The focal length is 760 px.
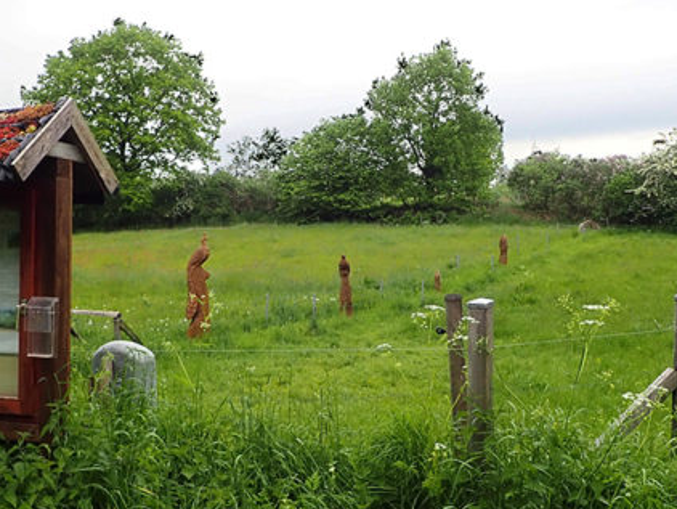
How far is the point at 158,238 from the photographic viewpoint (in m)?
32.0

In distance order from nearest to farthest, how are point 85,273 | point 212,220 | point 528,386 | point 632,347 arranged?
1. point 528,386
2. point 632,347
3. point 85,273
4. point 212,220

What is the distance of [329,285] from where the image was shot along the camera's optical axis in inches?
794

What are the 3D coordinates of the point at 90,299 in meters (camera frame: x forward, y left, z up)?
(19.00, 6.25, -1.13)

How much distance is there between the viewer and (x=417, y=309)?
15.8 metres

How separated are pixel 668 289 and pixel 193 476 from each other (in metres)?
14.9

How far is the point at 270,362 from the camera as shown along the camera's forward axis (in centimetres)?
1187

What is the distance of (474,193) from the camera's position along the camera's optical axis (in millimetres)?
47181

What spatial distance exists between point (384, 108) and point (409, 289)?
33.5 m

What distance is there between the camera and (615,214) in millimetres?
37321

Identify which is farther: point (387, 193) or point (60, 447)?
point (387, 193)

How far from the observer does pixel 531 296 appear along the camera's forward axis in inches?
656

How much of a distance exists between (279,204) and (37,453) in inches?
1592

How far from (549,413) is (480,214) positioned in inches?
1502

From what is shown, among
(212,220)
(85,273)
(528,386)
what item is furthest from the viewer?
(212,220)

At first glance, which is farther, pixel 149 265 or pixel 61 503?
pixel 149 265

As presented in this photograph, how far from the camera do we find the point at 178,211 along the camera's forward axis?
4160 centimetres

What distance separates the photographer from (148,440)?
475 cm

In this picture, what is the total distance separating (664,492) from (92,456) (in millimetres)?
3352

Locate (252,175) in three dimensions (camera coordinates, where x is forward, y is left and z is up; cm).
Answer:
(5255, 596, 543)

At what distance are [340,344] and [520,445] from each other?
9241 millimetres

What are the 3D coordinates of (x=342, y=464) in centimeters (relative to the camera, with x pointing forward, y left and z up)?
(469, -2, -129)

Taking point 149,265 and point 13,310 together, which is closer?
point 13,310
